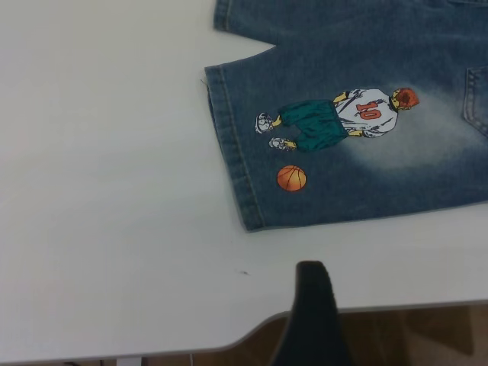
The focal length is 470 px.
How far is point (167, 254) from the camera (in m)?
0.386
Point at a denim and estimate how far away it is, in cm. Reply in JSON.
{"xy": [400, 66], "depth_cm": 48.5}
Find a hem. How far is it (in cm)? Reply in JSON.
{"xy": [221, 110], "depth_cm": 46.2}
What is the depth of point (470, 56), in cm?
48.7
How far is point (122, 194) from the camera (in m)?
0.417
